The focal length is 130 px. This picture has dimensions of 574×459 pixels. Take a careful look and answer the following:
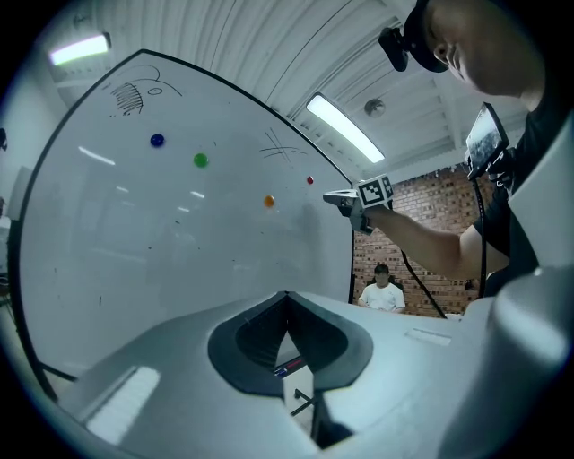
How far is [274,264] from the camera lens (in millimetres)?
369

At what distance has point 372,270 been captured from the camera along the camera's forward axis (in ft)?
6.177

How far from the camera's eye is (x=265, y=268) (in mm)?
349

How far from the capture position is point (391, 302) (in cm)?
123.9

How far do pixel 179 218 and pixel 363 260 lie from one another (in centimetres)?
242.2

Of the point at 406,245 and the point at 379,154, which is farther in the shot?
the point at 379,154

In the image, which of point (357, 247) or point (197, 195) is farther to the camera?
point (357, 247)

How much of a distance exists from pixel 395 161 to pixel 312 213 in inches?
97.22

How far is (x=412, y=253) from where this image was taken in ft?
0.917

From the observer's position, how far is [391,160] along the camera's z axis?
6.053 feet

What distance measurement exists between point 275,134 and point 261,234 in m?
0.348

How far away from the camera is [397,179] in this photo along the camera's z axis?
1.776m

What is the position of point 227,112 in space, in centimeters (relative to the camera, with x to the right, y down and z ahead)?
(-17.3, -33.3, 30.0)

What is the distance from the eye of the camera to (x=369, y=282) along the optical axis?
1.732 metres

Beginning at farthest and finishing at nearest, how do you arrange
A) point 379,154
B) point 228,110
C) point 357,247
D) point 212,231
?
point 357,247 > point 379,154 > point 228,110 > point 212,231

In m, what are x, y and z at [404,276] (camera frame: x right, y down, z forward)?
(1.606, 0.664, 1.457)

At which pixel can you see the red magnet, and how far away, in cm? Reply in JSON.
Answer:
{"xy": [310, 180], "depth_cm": 51.4}

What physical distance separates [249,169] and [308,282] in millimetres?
410
